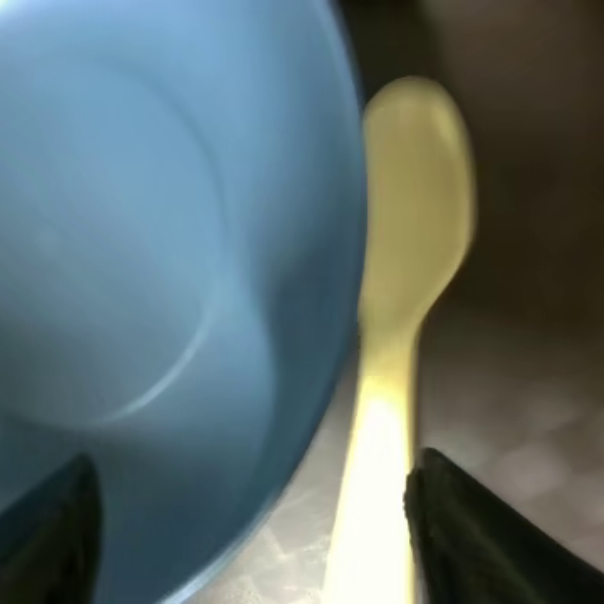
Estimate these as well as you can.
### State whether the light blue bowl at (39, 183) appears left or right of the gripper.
Left

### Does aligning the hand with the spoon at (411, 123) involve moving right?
Yep

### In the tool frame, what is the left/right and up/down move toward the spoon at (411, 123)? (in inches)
1.6 inches right; 2.2 inches up

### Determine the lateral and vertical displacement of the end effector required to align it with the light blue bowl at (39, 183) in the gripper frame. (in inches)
2.6 inches left; 1.3 inches up

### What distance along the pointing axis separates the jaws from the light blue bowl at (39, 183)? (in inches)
~4.0 inches

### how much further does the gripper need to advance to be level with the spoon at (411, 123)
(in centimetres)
~6.6 centimetres

